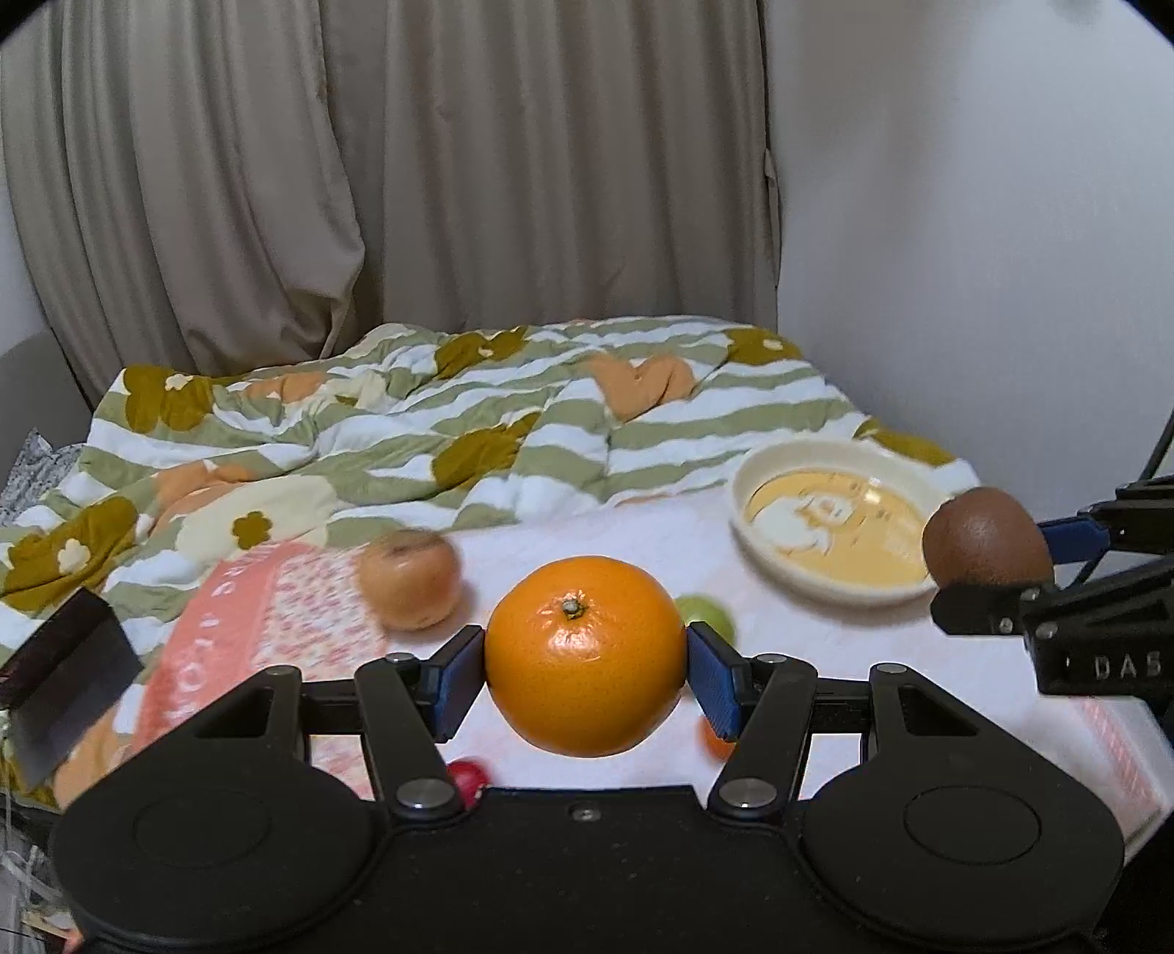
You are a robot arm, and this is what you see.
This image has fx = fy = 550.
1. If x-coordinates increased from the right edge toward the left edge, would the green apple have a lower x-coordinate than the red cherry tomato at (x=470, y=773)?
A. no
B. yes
B.
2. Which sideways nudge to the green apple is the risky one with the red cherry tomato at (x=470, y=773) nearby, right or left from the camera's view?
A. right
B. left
B.
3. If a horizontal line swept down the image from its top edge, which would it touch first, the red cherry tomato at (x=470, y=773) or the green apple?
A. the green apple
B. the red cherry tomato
A.
